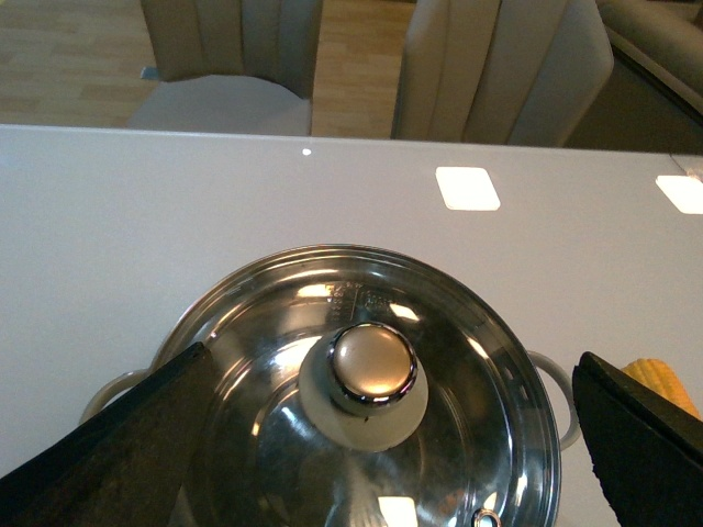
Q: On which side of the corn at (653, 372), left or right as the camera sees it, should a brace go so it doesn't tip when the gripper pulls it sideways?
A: Left.
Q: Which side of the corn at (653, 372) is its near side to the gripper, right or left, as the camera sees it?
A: Left.
